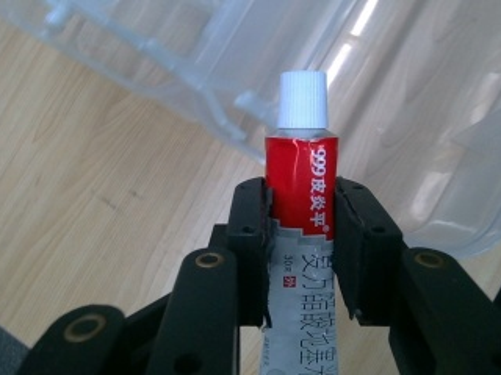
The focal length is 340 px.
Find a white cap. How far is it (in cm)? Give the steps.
Pixel: (302, 97)
Edges: (302, 71), (302, 127)
Apparent span = 127 - 71 = 56 px
Real span ~ 1.6 cm
Depth = focal length * real span / apparent span = 340 * 1.6 / 56 = 9.7 cm
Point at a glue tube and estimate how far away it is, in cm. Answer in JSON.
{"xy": [301, 146], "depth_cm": 9.4}
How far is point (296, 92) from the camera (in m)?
0.097
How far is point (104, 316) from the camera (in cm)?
6.0
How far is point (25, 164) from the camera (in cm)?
32.4
